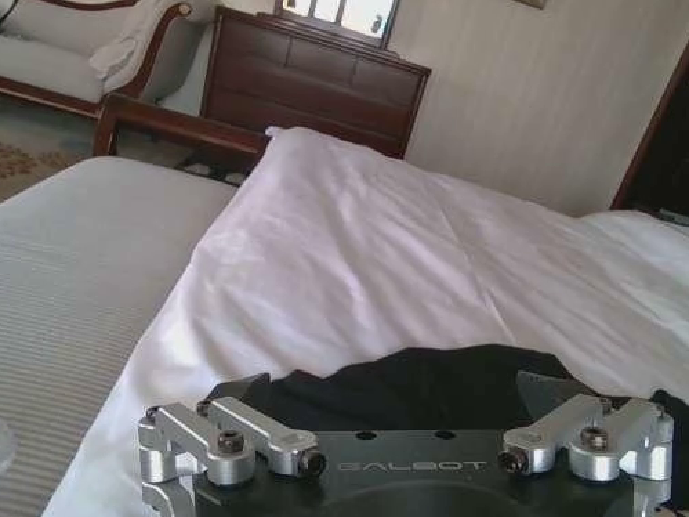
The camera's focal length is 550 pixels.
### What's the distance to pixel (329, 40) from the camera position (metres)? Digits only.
2.867

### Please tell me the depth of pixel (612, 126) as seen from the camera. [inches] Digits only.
137.6

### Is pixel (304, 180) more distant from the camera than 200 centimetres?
No

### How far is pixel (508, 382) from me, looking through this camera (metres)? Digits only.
0.582

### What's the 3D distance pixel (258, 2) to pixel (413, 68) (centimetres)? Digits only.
104.5

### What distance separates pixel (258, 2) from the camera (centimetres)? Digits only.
321.4

